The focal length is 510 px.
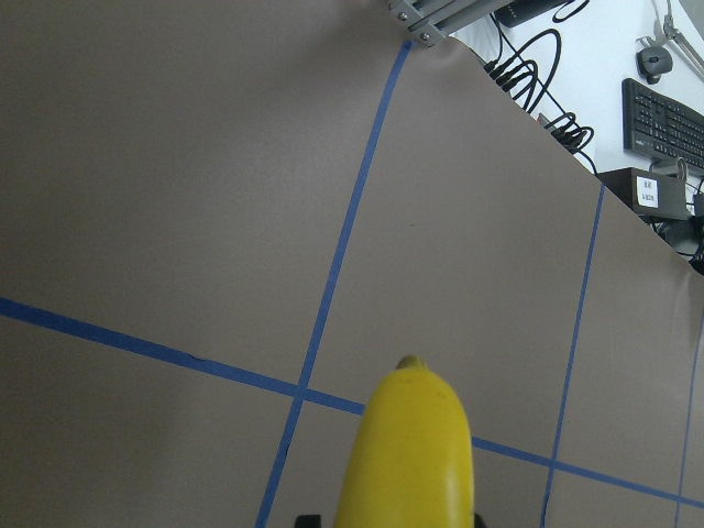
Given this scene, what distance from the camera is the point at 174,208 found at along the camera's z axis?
37.4 cm

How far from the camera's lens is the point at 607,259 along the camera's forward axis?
2.443ft

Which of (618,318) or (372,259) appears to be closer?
(372,259)

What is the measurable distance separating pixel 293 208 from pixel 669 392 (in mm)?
761

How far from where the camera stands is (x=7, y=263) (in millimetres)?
312

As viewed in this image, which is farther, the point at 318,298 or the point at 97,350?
the point at 318,298

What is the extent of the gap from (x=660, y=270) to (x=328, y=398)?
67.5 centimetres

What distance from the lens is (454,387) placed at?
54.3 cm

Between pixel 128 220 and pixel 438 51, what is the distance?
14.50 inches

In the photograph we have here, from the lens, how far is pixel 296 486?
1.395 feet

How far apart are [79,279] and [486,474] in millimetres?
461

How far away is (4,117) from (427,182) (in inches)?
14.28

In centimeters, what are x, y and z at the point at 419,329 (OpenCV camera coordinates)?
(6.8, 6.4, 51.5)

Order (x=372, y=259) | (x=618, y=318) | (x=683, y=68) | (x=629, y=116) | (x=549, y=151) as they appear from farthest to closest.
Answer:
1. (x=683, y=68)
2. (x=629, y=116)
3. (x=618, y=318)
4. (x=549, y=151)
5. (x=372, y=259)

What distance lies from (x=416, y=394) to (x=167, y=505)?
0.289 meters

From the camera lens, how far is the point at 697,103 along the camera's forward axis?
126.8 centimetres

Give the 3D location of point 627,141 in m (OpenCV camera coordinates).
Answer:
(0.544, -0.247, 1.007)

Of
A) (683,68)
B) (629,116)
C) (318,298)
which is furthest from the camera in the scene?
(683,68)

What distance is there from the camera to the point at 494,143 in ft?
1.959

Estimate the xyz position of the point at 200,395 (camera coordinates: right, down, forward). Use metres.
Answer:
(-0.113, 0.096, 0.381)

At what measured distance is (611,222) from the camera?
75.2 centimetres

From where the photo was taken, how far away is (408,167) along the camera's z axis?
1.684 feet

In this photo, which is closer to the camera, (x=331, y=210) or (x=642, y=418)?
(x=331, y=210)
